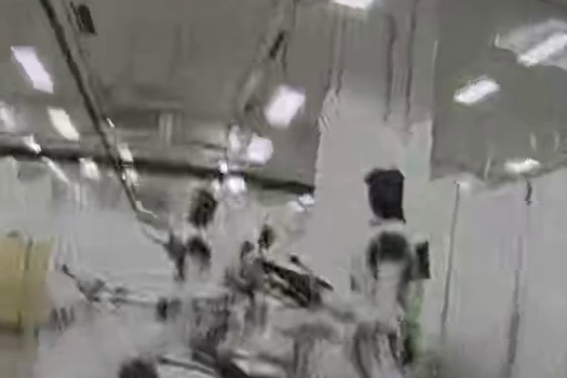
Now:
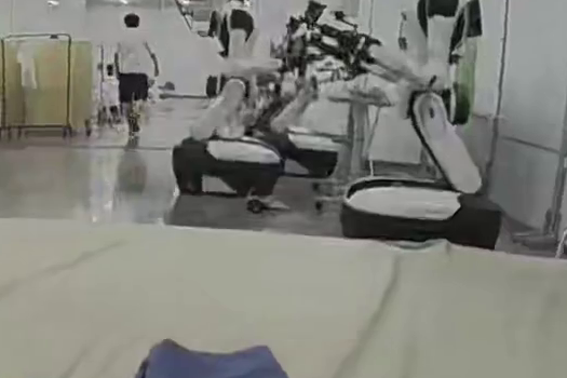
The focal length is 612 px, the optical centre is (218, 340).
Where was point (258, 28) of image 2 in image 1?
[213, 256]
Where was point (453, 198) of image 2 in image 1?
out of view
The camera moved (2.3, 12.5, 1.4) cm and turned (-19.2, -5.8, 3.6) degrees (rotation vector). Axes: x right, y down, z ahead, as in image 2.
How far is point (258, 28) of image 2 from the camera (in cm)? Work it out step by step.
In image 1: (213, 256)
Lens distortion: too large to triangulate
Depth ≈ 360.3 cm
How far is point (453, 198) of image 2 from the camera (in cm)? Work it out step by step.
In image 1: out of view, so can't triangulate
Depth ≈ 251.4 cm
